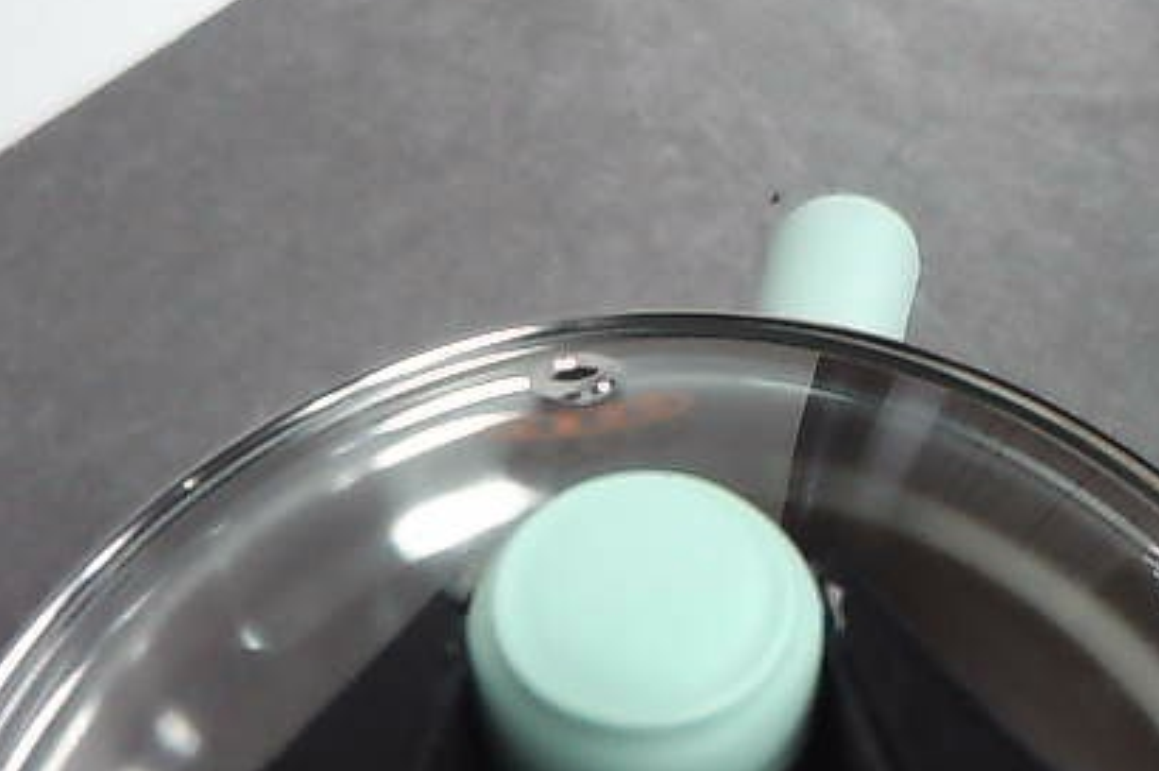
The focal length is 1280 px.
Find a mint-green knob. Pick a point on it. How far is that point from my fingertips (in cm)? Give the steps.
Where the fingertips would meet: pixel (658, 608), depth: about 12.3 cm
Mint-green knob: pixel (647, 610), depth: about 10.8 cm
Forward = object depth - fingertip depth = 10.8 - 12.3 = -1.5 cm
Right of the fingertips: about -0.1 cm
Down from the fingertips: about -0.3 cm
Straight-line distance = sqrt(forward^2 + right^2 + down^2) = sqrt((-1.5)^2 + (-0.1)^2 + (-0.3)^2) = 1.5 cm
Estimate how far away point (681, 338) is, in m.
0.194
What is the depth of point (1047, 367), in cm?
39.9
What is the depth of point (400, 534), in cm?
18.1
